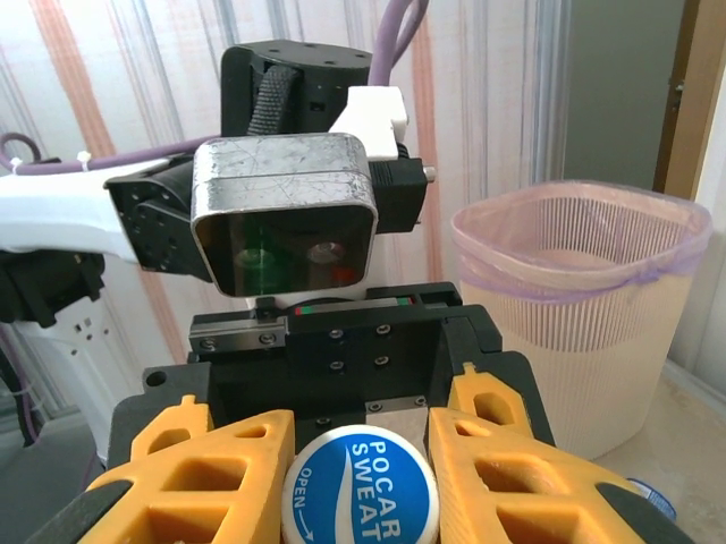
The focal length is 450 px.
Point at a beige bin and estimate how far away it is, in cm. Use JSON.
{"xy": [590, 295], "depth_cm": 43.6}
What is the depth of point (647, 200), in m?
0.566
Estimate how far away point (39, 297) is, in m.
0.382
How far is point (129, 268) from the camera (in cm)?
75.1
